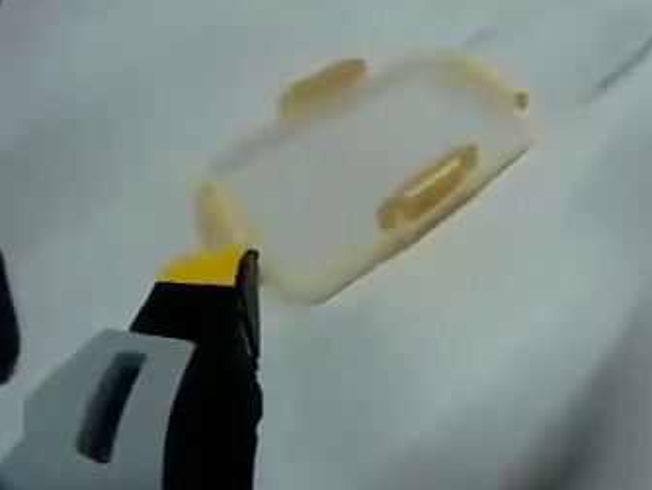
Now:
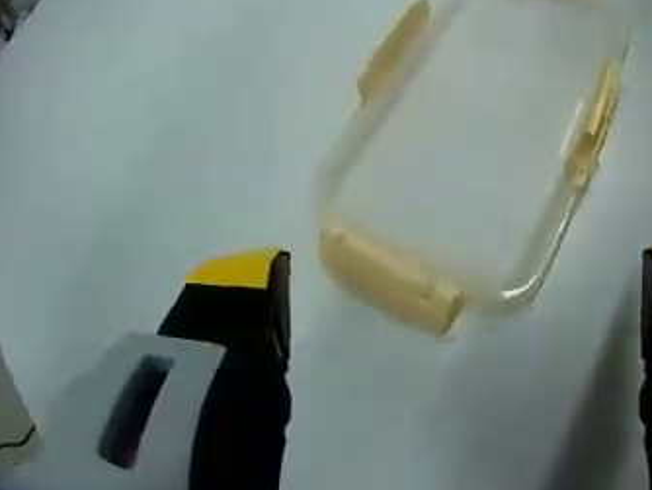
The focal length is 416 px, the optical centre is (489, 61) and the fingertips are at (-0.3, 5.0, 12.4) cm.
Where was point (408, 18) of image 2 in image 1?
[340, 68]
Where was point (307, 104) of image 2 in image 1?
[248, 103]
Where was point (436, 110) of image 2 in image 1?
[331, 146]
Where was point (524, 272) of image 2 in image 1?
[322, 283]
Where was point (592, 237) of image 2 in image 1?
[399, 281]
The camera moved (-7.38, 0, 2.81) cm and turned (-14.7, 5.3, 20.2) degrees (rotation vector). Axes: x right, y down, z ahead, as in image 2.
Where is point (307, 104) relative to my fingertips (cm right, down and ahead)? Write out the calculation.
Same point in image 1: (248, 103)
Lens distortion: too large to triangulate
Depth by eye ≈ 22.0 cm
Right of the camera ≈ -10.3 cm
Down from the camera ≈ 2.5 cm
Offset = (right, down, depth) − fingertips = (-10.3, 2.5, 22.0) − (-0.3, 5.0, 12.4) = (-10.0, -2.5, 9.6) cm
Between the fingers? no
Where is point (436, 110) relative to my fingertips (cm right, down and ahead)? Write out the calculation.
Same point in image 1: (331, 146)
Lens distortion: small
Without the rotation = (331, 146) rotated by (14.7, -5.3, -20.2) degrees = (314, 97)
Disparity in x = 314 − 436 = -122 px
Pixels from centre = 314 − 489 = -175 px
Depth = (focal length × move right − pixels from centre × move ahead) ÷ disparity = (416 × (-7.38) − (-175) × 2.81) ÷ (-122) = (-3070.08 − (-491.75)) ÷ (-122) = -2578.33 ÷ (-122) = 21.1 cm
Right of the camera = (x − centre x) × depth ÷ focal length = (436 − 489) × 21.1 ÷ 416 = -2.7 cm
Down from the camera = (y − centre y) × depth ÷ focal length = (110 − 61) × 21.1 ÷ 416 = 2.5 cm
Offset = (right, down, depth) − fingertips = (-2.7, 2.5, 21.1) − (-0.3, 5.0, 12.4) = (-2.4, -2.5, 8.7) cm
Between the fingers? no
